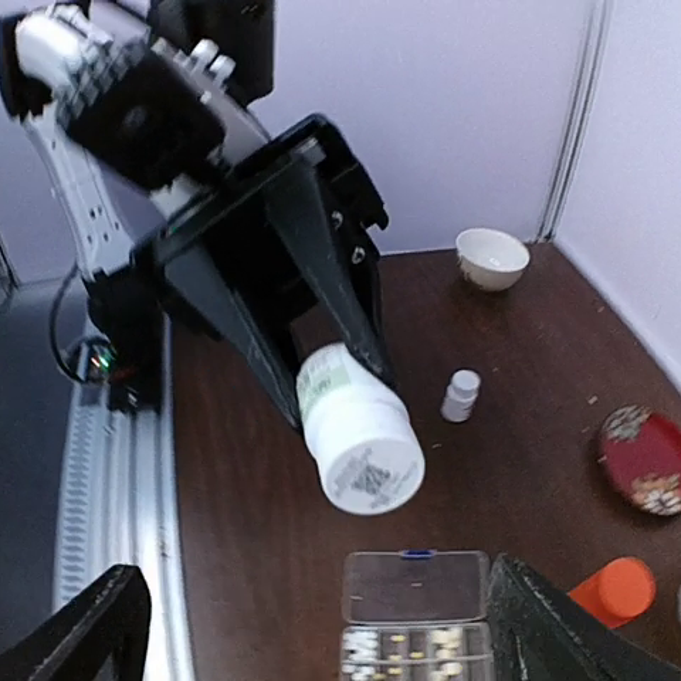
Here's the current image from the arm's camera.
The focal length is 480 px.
<question>If the orange cylindrical plastic bottle at (617, 592) were put where the white bottle at (463, 389) is and the white bottle at (463, 389) where the orange cylindrical plastic bottle at (617, 592) is, would the white bottle at (463, 389) be moving toward the camera?
Options: yes | no</question>
<answer>yes</answer>
<question>If the orange cylindrical plastic bottle at (617, 592) swapped spots with whatever lies at the centre of the frame, would the centre item head right or left?
Options: left | right</question>
<answer>right</answer>
<question>If the white bottle at (463, 389) stays put and the orange cylindrical plastic bottle at (617, 592) is nudged sideways toward it, is the orange cylindrical plastic bottle at (617, 592) nudged left or right?
Options: left | right</question>
<answer>left</answer>
<question>If a photographer sorted just the orange cylindrical plastic bottle at (617, 592) and the white bottle at (463, 389) into near and far layers, would the white bottle at (463, 389) go in the background or the foreground?
Options: the background | the foreground</question>
<answer>the background</answer>
